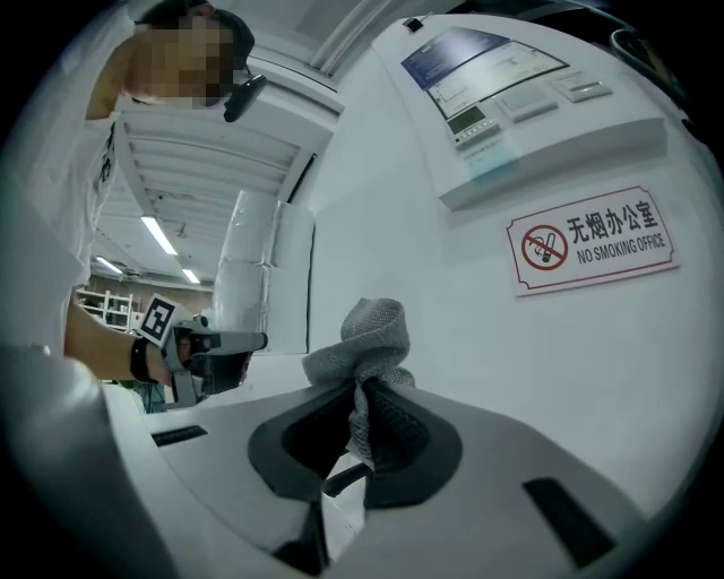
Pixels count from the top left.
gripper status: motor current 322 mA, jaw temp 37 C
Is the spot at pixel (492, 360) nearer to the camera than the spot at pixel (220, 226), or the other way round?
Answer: The spot at pixel (492, 360).
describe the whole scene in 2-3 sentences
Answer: A gripper with dark inner pads is pinching a twisted grey textured cloth in front of a white wall with a red-bordered sign and a shelf-like ledge holding small devices. On the left, a person in a white top and dark cap, face pixelated, holds a grey and black device with a black-and-white square marker on it. Behind them are ceiling strip lights, a shelving rack and a tall stack wrapped in shiny plastic.
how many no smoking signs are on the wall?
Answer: One
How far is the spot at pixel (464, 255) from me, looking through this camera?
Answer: 255 millimeters.
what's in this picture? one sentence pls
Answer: A fisheye wrist-camera view of gripper jaws holding a bunched-up grey cloth near a white wall, with a person holding a handheld device on the left.
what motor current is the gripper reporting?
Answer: 322 mA
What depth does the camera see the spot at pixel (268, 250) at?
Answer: 636 millimeters.
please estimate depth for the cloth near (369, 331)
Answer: 102 millimeters.
